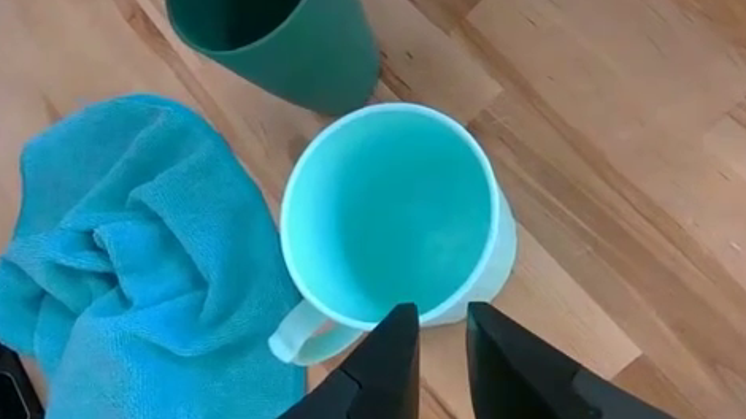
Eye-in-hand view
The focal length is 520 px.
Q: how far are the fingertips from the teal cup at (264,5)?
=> 23.3 centimetres.
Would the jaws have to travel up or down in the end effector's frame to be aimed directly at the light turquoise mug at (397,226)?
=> Down.
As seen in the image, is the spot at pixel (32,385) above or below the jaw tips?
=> Below.
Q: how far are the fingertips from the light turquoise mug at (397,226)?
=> 17.1 centimetres.
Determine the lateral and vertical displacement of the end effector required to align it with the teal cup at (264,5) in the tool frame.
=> 8.2 centimetres to the left, 7.5 centimetres up.
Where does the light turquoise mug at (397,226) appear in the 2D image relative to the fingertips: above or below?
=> Above.
